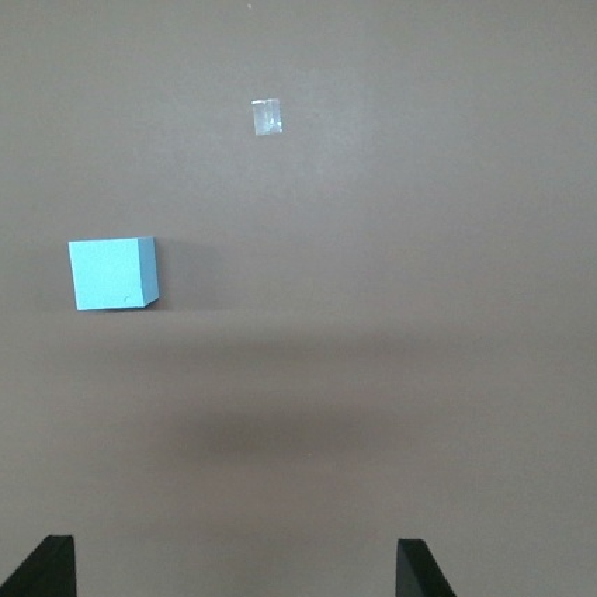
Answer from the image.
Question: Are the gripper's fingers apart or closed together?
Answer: The gripper's fingers are wide apart.

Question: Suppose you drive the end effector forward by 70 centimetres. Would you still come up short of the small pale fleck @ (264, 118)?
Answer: no

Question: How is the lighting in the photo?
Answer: The lighting is soft and rather dim, with faint, blurry shadows on the surface.

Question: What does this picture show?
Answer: A light blue block and a small shiny clear piece rest on a plain grey-brown surface, with two dark gripper tips at the bottom edge.

